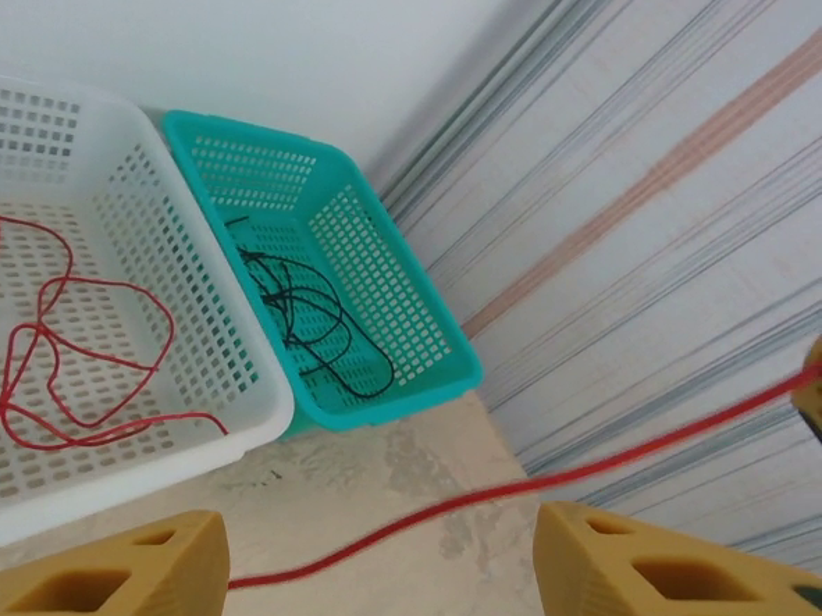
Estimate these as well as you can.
(1) How far does the white basket @ 252,402 lie from the point of view of this shot? Round it.
Solution: About 41 cm
(2) Tell me if the white basket @ 252,402 is further right than the fingers. (Y/N)
Solution: N
